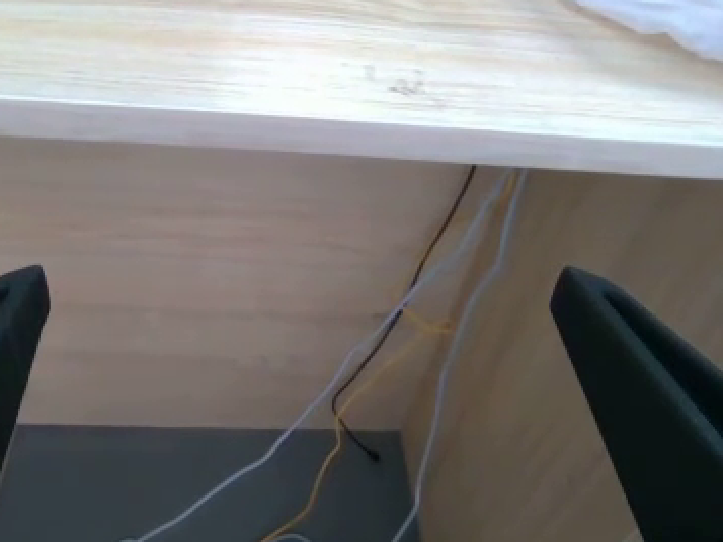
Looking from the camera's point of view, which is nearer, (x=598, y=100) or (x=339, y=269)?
(x=598, y=100)

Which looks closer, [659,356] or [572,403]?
[659,356]

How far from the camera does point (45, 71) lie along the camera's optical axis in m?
0.306

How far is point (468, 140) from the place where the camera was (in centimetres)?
34.0

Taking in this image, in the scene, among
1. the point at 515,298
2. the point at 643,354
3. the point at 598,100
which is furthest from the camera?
the point at 515,298

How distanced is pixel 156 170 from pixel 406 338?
0.479 m

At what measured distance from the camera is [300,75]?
0.340 meters

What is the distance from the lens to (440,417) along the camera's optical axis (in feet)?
3.556

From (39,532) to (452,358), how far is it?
0.702 metres

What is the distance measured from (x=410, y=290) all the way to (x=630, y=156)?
65.8 centimetres

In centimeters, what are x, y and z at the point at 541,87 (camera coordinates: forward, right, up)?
(36.9, 8.9, 9.2)

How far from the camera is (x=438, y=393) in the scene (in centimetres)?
109.5

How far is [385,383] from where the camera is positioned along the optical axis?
1.155 meters

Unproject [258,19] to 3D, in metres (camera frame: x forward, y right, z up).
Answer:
(0.370, -0.058, 0.136)

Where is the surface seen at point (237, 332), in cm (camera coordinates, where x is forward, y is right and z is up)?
(103.3, -19.5, -9.8)

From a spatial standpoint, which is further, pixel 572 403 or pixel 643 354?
pixel 572 403

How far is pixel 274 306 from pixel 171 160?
0.288 m

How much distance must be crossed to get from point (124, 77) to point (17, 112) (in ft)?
0.172

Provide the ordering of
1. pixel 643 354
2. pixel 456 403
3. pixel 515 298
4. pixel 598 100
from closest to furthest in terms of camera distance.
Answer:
pixel 643 354 < pixel 598 100 < pixel 515 298 < pixel 456 403

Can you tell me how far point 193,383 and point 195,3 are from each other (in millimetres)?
830

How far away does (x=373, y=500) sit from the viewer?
1.149m

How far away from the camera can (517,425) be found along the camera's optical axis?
0.863 m

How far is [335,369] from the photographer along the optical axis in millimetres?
1124
